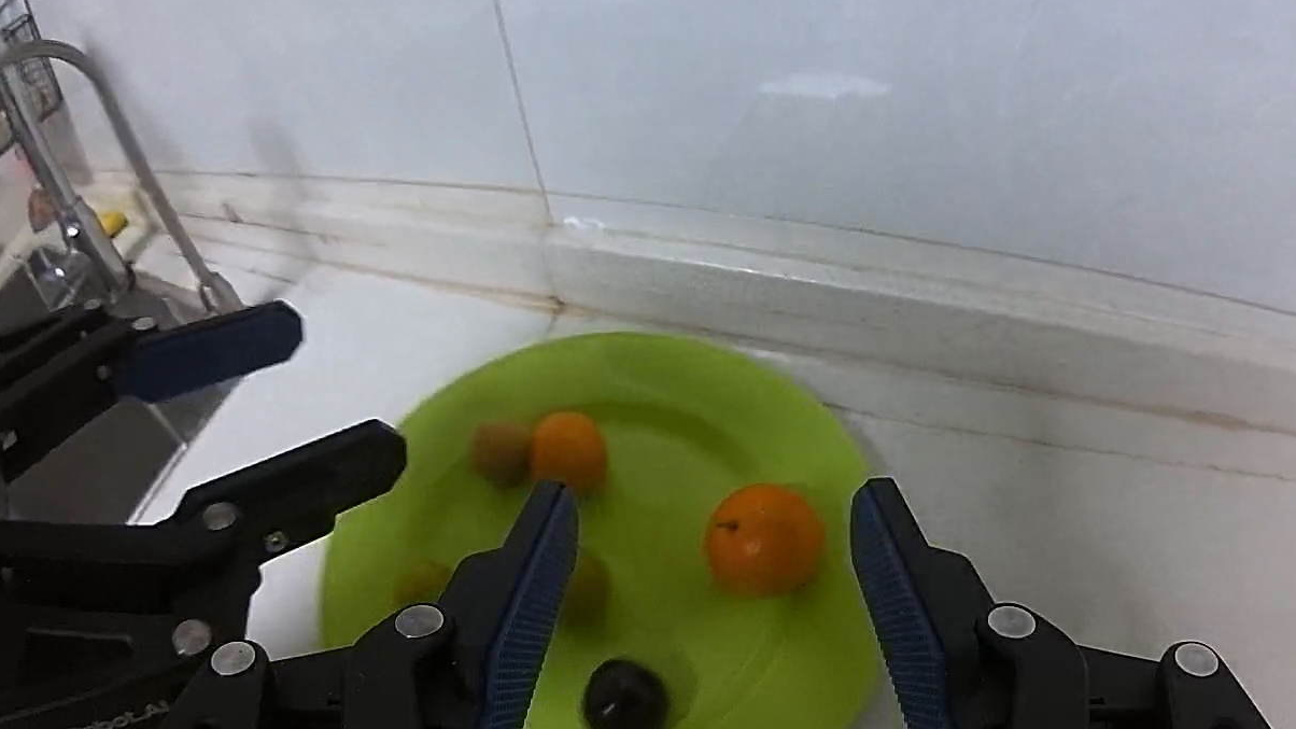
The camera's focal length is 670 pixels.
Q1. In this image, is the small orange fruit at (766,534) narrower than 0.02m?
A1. no

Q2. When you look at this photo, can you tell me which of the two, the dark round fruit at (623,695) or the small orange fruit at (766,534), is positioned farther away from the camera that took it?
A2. small orange fruit

